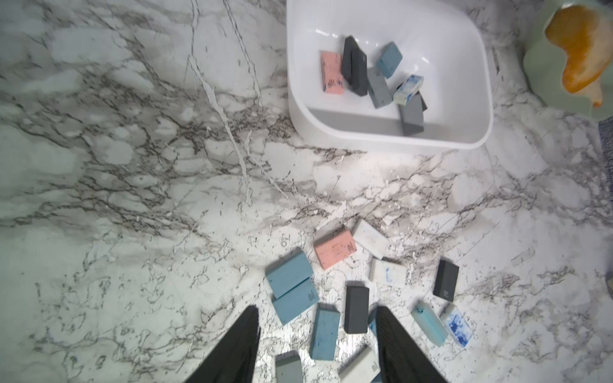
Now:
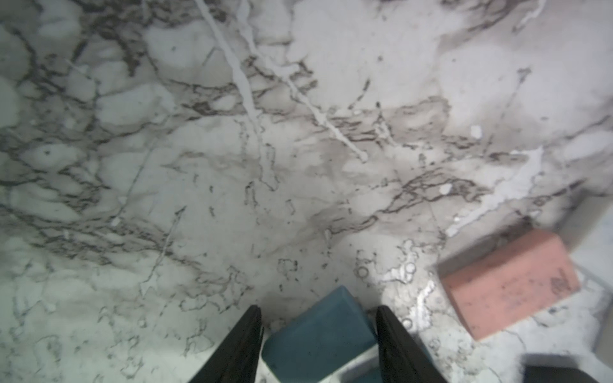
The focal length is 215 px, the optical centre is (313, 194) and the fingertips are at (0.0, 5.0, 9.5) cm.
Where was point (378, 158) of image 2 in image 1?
[292, 198]
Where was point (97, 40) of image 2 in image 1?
[182, 139]
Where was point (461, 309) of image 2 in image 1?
[319, 256]
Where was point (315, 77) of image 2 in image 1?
[271, 167]
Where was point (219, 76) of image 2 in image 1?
[234, 160]
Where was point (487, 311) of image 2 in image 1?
[327, 256]
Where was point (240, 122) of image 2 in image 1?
[239, 178]
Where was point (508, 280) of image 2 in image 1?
[334, 244]
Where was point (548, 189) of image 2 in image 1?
[348, 215]
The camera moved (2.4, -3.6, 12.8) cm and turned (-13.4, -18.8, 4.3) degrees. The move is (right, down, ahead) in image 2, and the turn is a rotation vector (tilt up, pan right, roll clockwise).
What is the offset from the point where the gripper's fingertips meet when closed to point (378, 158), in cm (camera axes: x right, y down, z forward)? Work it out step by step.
In image 1: (292, 198)
Lens distortion: small
Without the rotation = (292, 198) rotated by (13.4, 18.8, -4.3) degrees = (363, 145)
Shift in x = 363 - 378 = -15 px
Pixels from centre = 363 - 313 = 50 px
Depth = (focal length × move right - pixels from centre × move ahead) / shift = (215 × 2.4 - 50 × 12.8) / (-15) = (516 - 640) / (-15) = -124 / (-15) = 8.3 cm
Right of the camera = (x - centre x) × depth / focal length = (378 - 313) × 8.3 / 215 = 2.5 cm
Down from the camera = (y - centre y) × depth / focal length = (158 - 194) × 8.3 / 215 = -1.4 cm
Offset = (right, down, depth) - fingertips = (2.5, -1.4, 8.3) - (0.0, 5.0, 9.5) = (2.5, -6.4, -1.2) cm
Would closing now pinch that exact spot? no
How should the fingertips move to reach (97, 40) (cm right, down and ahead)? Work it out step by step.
In image 1: (182, 139)
Lens distortion: small
Without the rotation = (182, 139) rotated by (13.4, 18.8, -4.3) degrees = (254, 100)
Shift in x = 254 - 97 = 157 px
Pixels from centre = 254 - 313 = -59 px
Depth = (focal length × move right - pixels from centre × move ahead) / shift = (215 × 2.4 - (-59) × 12.8) / 157 = (516 - (-755.2)) / 157 = 1271.2 / 157 = 8.1 cm
Right of the camera ≈ -8.1 cm
Down from the camera ≈ -5.4 cm
Offset = (right, down, depth) - fingertips = (-8.1, -5.4, 8.1) - (0.0, 5.0, 9.5) = (-8.1, -10.4, -1.4) cm
Would closing now pinch that exact spot? no
